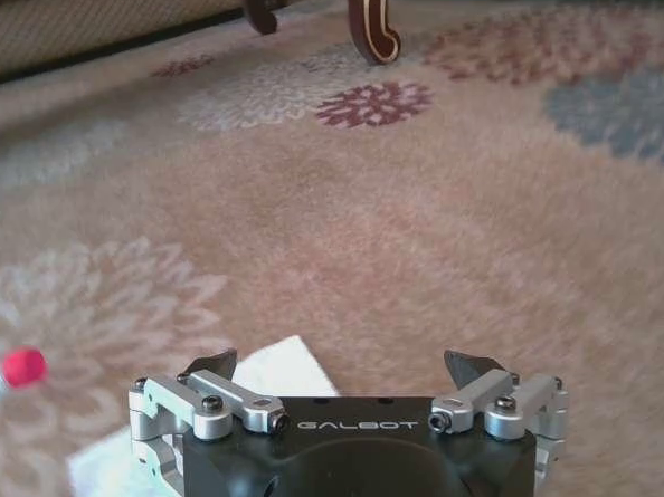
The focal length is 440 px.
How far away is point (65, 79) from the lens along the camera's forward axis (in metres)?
1.497

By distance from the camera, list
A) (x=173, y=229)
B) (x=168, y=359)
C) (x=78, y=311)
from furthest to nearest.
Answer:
(x=173, y=229) > (x=78, y=311) > (x=168, y=359)

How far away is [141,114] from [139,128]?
109 mm

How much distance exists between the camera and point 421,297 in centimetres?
39.1

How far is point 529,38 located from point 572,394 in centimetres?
88.4

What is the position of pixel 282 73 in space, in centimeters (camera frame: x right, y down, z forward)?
(-12.0, -42.4, 106.1)

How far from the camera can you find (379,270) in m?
0.429

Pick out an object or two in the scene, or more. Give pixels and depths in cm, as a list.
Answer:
- curved table leg (373, 21): 92.3 cm

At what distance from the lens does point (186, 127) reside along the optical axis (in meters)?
0.867

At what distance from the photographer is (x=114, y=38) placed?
169.7 cm

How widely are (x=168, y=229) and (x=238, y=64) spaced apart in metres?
0.817

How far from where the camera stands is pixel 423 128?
672 mm

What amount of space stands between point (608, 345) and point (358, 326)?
18.8 cm

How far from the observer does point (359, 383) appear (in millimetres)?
330

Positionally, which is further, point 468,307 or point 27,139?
point 27,139

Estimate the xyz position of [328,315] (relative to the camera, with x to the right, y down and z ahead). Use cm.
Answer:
(-0.4, 6.0, 39.2)

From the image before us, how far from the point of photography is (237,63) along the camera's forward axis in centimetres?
123.2
